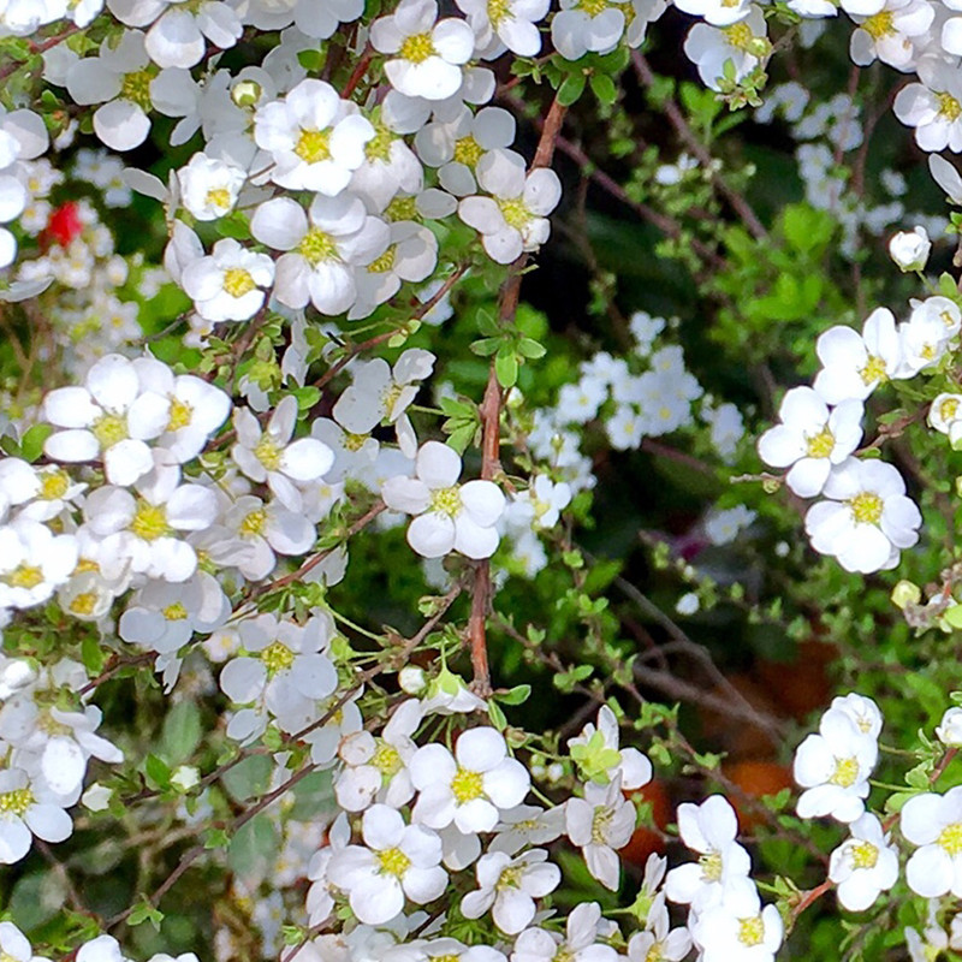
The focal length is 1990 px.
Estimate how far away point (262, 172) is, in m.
0.158
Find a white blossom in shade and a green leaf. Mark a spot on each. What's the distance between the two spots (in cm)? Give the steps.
White blossom in shade: pixel (319, 248), depth ≈ 15.6 cm
Green leaf: pixel (180, 731), depth ≈ 21.1 cm
Difference across the image ≈ 4.9 cm
Depth difference = 21.1 - 15.6 = 5.5 cm
Distance = sqrt(difference across the image^2 + depth difference^2) = sqrt(4.9^2 + 5.5^2) = 7.4 cm
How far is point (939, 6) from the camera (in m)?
0.168
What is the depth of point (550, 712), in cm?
25.3
